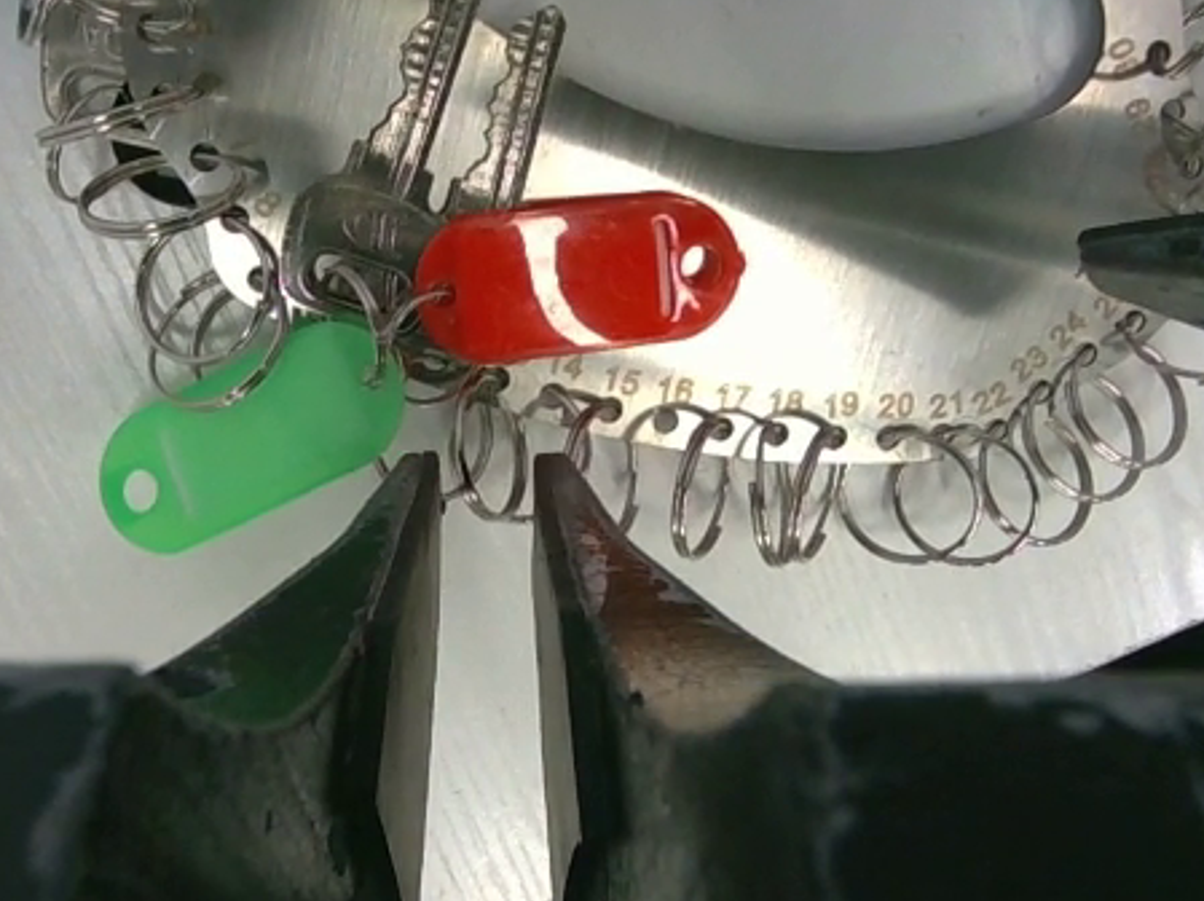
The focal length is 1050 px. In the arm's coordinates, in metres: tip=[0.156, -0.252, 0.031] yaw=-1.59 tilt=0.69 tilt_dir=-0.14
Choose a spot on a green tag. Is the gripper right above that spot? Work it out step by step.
Green tag: pixel (189, 475)
Going straight down, the gripper lands at: (471, 438)
Offset right in the picture ≈ -0.042 m
Offset up in the picture ≈ 0.000 m
Picture right, in the arm's axes = (cos(yaw), sin(yaw)) = (cos(-1.59), sin(-1.59)) = (-0.019, -1.000)
Picture up, in the arm's axes = (-sin(yaw), cos(yaw)) = (1.000, -0.019)
Move = offset right × picture right + offset up × picture up = -0.042 × (-0.019, -1.000) + 0.000 × (1.000, -0.019) = (0.001, 0.042) m
New position = tip + move = (0.156, -0.252) + (0.001, 0.042) = (0.157, -0.210) m
Length of the move = √(0.001² + 0.042²) = 0.042 m
Lined up (within 0.02 m)? 0.042 ≥ 0.02, so no
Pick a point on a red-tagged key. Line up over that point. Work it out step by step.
Red-tagged key: pixel (593, 274)
Going straight down, the gripper lands at: (471, 438)
Offset right in the picture ≈ 0.017 m
Offset up in the picture ≈ 0.028 m
Picture right, in the arm's axes = (cos(yaw), sin(yaw)) = (cos(-1.59), sin(-1.59)) = (-0.019, -1.000)
Picture up, in the arm's axes = (-sin(yaw), cos(yaw)) = (1.000, -0.019)
Move = offset right × picture right + offset up × picture up = 0.017 × (-0.019, -1.000) + 0.028 × (1.000, -0.019) = (0.028, -0.018) m
New position = tip + move = (0.156, -0.252) + (0.028, -0.018) = (0.184, -0.270) m
Length of the move = √(0.028² + (-0.018)²) = 0.033 m
Lined up already (within 0.02 m)? 0.033 ≥ 0.02, so no
